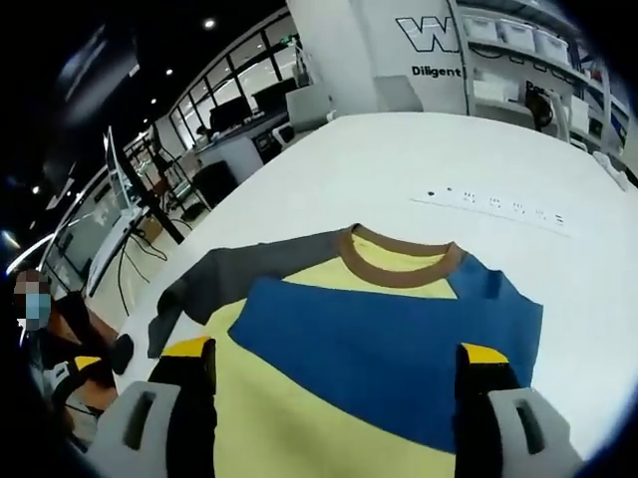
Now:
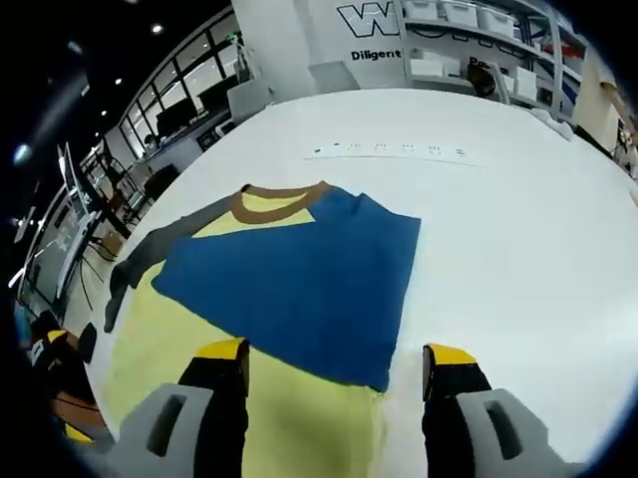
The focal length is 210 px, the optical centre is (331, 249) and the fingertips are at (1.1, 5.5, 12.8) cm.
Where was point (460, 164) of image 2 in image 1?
[561, 236]
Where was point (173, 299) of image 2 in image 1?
[258, 355]
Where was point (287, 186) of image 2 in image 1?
[407, 237]
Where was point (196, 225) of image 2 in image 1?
[289, 264]
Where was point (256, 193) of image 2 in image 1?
[373, 240]
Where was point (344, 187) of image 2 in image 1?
[473, 254]
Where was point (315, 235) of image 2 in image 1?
[459, 317]
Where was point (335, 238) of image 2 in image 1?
[479, 323]
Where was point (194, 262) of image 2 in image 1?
[289, 316]
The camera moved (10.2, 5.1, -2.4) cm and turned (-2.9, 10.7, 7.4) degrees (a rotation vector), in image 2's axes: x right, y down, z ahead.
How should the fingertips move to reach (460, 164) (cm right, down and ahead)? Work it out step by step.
In image 1: (561, 236)
Lens distortion: significant, but it mostly cancels in the depth
Without the rotation = (561, 236) rotated by (2.9, -10.7, -7.4) degrees = (486, 205)
Disparity in y = 205 - 164 = 41 px
Pixels from centre = 205 - 249 = -44 px
Depth = (focal length * move down - pixels from centre * move ahead) / disparity = (210 * 5.1 - (-44) * (-2.4)) / 41 = (1071 - 105.6) / 41 = 965.4 / 41 = 23.5 cm
Right of the camera: about 17.9 cm
Down from the camera: about -11.8 cm
From the fingertips = (right, down, depth) - fingertips = (17.9, -11.8, 23.5) - (1.1, 5.5, 12.8) = (16.8, -17.3, 10.7) cm
Is that point where the fingertips would close? no
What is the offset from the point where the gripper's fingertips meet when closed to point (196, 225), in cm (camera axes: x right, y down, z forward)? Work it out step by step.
In image 1: (289, 264)
Lens distortion: too large to triangulate
Estimated depth: about 26.7 cm
Right of the camera: about -20.1 cm
Down from the camera: about -3.6 cm
From the fingertips = (right, down, depth) - fingertips = (-20.1, -3.6, 26.7) - (1.1, 5.5, 12.8) = (-21.2, -9.1, 13.9) cm
Is that point where the fingertips would close? no
